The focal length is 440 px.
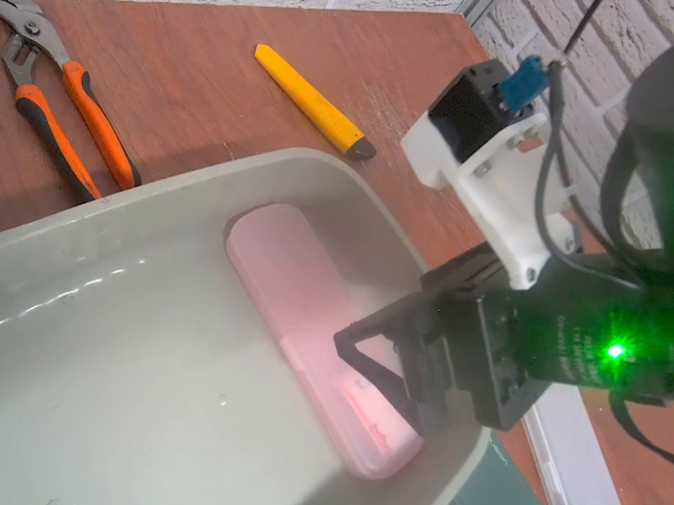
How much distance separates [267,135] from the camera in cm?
43.3

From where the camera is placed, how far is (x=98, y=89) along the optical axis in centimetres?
35.6

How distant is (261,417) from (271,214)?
150mm

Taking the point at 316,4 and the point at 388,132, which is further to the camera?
the point at 316,4

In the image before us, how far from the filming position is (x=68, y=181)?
0.295m

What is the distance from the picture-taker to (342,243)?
0.380m

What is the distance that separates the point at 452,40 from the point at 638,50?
0.735 feet

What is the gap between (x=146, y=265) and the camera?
0.975ft

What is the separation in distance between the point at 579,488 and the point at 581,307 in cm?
31.0

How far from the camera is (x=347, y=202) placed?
0.377m

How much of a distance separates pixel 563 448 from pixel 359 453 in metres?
0.245

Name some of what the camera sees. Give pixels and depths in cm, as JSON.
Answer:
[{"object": "yellow knife", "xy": [312, 103], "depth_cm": 46.6}]

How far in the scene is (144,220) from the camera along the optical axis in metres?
0.273

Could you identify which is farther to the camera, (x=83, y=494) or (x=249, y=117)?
(x=249, y=117)

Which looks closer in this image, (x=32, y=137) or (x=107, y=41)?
(x=32, y=137)

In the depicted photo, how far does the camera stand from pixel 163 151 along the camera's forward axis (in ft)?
1.187

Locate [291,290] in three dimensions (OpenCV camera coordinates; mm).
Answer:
(-37, 29, 335)

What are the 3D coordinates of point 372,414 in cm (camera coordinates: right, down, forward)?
(2.4, 11.4, 32.1)
